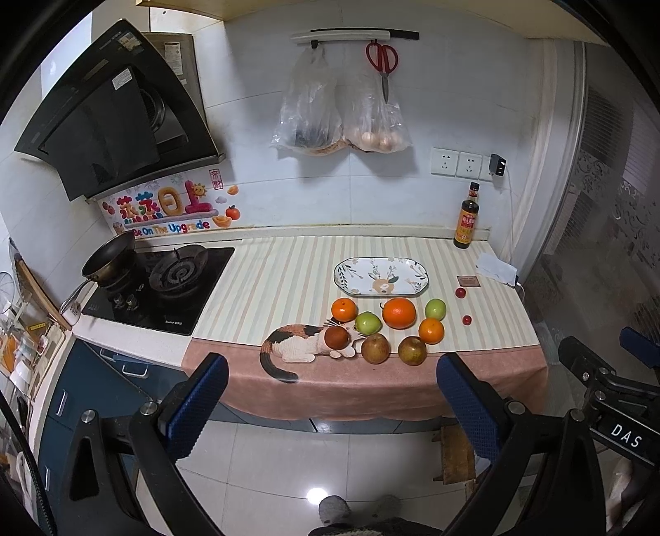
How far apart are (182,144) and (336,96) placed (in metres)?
0.48

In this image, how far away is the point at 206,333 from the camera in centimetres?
63.2

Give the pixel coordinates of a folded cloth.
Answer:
[495, 267]

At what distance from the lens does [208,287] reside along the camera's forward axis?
758 mm

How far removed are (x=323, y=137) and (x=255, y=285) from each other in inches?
18.65

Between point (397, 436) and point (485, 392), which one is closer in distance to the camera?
point (485, 392)

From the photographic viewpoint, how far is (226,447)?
3.381 feet

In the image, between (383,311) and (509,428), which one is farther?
(383,311)

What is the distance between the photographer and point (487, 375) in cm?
49.1

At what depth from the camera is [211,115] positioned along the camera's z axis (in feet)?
2.01

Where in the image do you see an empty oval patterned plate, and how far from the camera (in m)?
(381, 277), 0.737 m

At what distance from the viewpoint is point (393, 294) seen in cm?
67.7

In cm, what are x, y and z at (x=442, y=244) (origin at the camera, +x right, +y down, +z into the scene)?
(40.3, -13.3, 85.3)

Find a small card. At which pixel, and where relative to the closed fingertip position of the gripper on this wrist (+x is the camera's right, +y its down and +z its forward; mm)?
[468, 281], offset (429, -32, 583)

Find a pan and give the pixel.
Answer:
(108,258)

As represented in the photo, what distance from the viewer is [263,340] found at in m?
0.61

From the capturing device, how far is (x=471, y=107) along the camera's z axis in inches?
21.14

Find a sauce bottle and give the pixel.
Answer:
(466, 221)

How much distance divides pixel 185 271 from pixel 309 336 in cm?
52.9

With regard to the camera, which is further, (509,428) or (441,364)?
(441,364)

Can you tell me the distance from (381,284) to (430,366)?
279mm

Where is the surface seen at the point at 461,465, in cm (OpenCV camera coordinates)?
(54.6, 77.7, 74.8)
